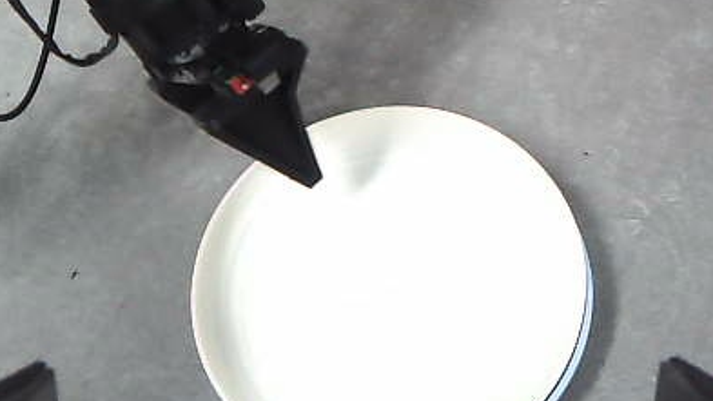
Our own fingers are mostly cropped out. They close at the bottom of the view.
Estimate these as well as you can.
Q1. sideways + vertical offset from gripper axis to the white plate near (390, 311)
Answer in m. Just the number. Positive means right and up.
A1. [0.019, -0.146]

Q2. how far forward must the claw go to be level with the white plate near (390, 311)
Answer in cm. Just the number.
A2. 27.8

